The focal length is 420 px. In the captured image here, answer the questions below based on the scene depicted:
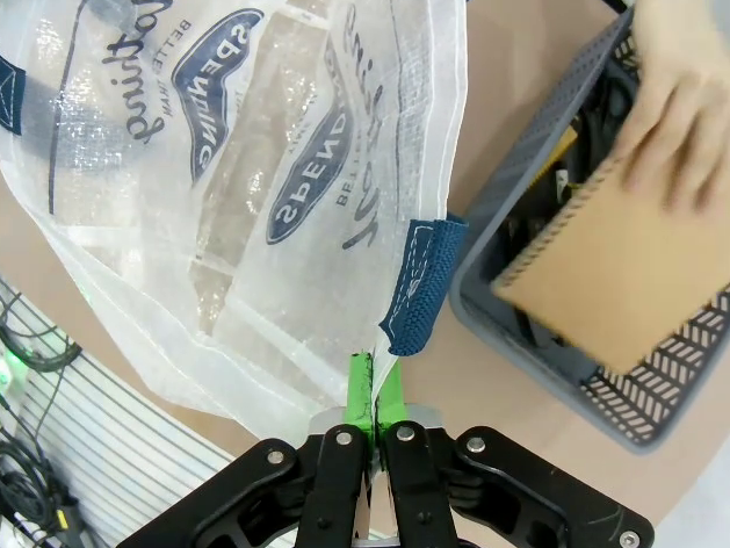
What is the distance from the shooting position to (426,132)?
0.421 ft

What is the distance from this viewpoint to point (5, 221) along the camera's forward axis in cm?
34.5

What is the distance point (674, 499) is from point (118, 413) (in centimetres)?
81.0

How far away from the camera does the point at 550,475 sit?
0.082 meters

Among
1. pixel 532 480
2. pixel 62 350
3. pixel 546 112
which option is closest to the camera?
pixel 532 480

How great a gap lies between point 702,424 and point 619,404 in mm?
234

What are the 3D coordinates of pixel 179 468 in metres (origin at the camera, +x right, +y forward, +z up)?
(-0.274, 0.536, -0.285)

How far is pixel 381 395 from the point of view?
0.124 m

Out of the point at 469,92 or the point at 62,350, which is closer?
the point at 469,92

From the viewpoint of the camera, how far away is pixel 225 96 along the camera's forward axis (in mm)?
327

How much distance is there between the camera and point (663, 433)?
0.251 m

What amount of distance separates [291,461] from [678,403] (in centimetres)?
31.0

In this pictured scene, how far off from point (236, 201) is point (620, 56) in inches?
15.47

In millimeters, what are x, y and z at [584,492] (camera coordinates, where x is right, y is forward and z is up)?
(48, 75, -48)

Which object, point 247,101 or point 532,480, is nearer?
point 532,480

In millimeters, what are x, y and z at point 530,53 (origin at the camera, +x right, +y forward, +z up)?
(154, 335, 204)

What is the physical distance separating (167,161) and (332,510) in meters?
0.327

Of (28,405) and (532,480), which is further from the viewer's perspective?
(28,405)

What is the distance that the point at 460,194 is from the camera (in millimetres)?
353

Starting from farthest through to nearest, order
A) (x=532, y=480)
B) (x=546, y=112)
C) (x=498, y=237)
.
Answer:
(x=498, y=237) → (x=546, y=112) → (x=532, y=480)

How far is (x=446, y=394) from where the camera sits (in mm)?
379

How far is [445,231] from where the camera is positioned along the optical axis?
0.116 m

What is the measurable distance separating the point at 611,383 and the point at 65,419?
74.5cm
